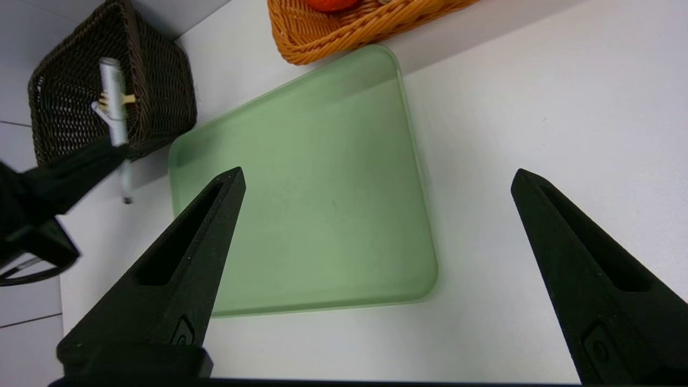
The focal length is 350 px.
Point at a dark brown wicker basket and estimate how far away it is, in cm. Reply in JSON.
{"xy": [113, 35], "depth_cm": 49.2}
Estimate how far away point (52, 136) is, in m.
0.57
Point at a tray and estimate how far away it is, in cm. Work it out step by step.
Pixel: (333, 250)
Edges: (277, 88), (318, 308)
Span in pixels = √((318 − 277)² + (308 − 88)²) = 224 px
Real span ≈ 27.3 cm
Distance = focal length × real span ÷ span in pixels = 350 × 27.3 ÷ 224 = 42.7 cm
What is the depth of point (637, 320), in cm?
6.2
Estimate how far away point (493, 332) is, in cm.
30.9
